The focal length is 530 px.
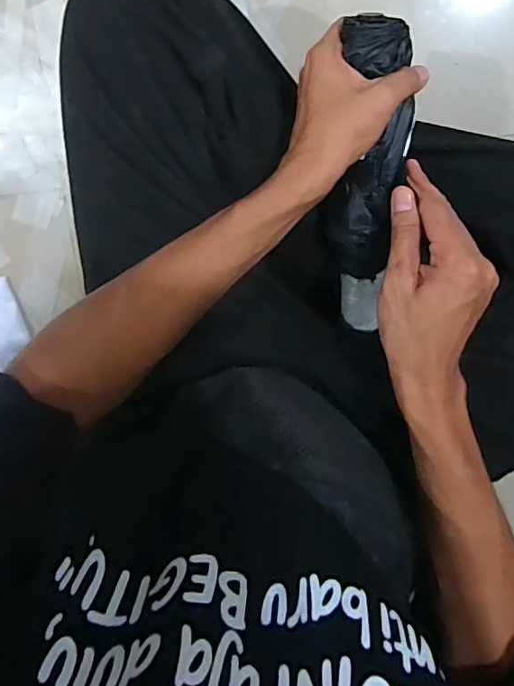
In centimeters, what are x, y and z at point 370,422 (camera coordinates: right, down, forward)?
(9.4, 5.4, 45.0)

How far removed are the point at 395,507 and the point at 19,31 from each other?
56.8cm

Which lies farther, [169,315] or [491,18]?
[491,18]

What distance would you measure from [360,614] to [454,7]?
506mm

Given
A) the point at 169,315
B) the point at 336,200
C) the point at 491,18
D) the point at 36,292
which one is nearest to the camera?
the point at 169,315

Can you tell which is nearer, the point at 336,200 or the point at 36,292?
the point at 336,200

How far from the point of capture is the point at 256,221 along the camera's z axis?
0.343m

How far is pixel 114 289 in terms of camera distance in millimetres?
361

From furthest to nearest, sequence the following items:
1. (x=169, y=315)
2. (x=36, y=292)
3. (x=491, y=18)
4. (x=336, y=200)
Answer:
1. (x=36, y=292)
2. (x=491, y=18)
3. (x=336, y=200)
4. (x=169, y=315)

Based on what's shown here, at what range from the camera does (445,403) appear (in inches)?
14.16

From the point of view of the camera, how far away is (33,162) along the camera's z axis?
1.848 feet

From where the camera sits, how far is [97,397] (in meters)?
0.370

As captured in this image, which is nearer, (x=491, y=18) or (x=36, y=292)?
(x=491, y=18)

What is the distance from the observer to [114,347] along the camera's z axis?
1.178 feet

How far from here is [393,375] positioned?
363mm

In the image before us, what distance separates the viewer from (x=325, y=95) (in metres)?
0.322

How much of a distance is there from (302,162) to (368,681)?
269 millimetres

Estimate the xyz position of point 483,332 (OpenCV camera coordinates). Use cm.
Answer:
(20.0, -1.5, 45.8)

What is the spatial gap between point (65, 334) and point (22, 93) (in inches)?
13.28

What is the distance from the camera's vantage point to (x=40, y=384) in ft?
1.162

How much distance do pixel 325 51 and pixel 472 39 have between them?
24.3 cm

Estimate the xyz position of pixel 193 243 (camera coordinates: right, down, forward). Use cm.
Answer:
(-4.1, -7.1, 35.0)

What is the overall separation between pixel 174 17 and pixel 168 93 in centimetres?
5.2
